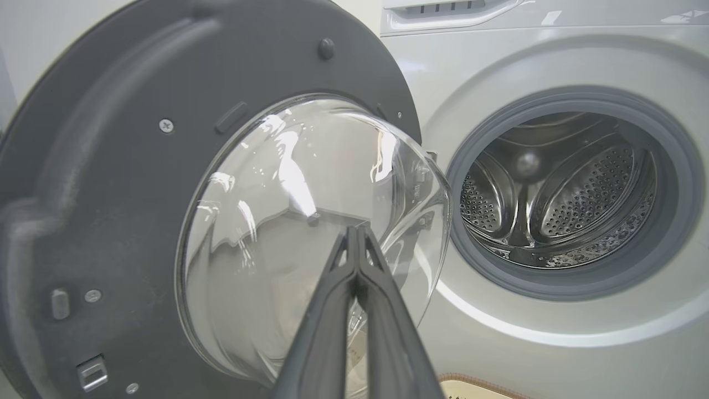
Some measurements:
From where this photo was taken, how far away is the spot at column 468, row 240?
465 mm
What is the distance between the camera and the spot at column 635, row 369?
395 mm
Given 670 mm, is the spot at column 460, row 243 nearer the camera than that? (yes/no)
yes
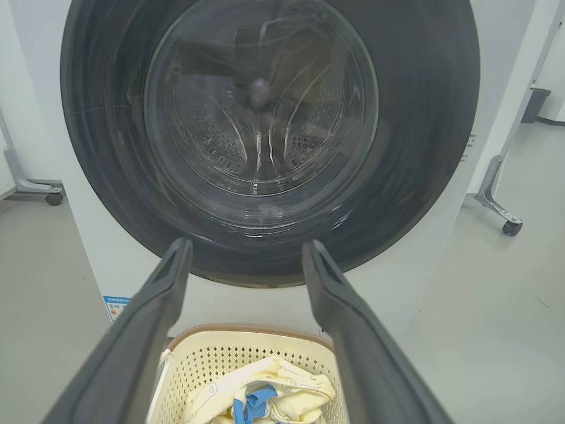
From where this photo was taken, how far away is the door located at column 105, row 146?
345 mm
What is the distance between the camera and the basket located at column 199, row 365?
478 mm
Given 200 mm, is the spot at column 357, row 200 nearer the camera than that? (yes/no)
no
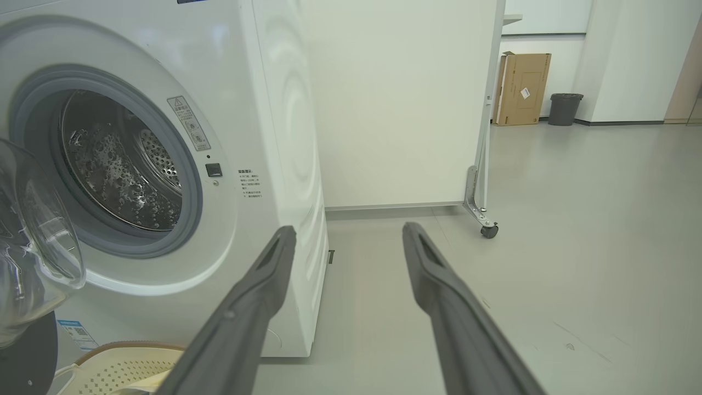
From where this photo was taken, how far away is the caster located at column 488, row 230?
975 mm
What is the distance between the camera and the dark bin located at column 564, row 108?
2589 mm
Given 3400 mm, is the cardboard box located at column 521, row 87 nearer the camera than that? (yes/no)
yes
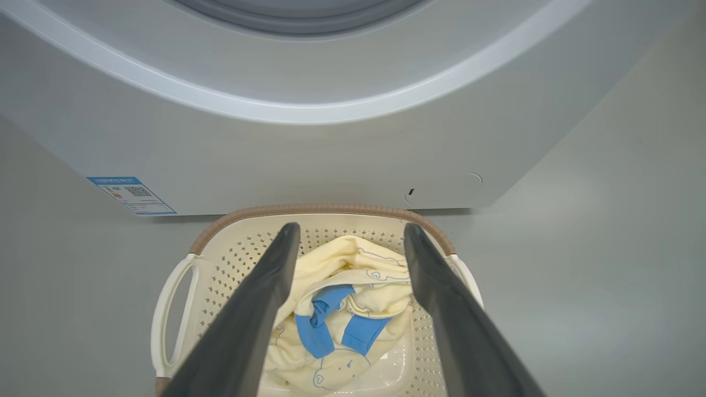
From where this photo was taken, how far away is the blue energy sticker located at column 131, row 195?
358 mm
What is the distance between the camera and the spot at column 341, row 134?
278 mm
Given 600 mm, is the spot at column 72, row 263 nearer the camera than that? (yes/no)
yes
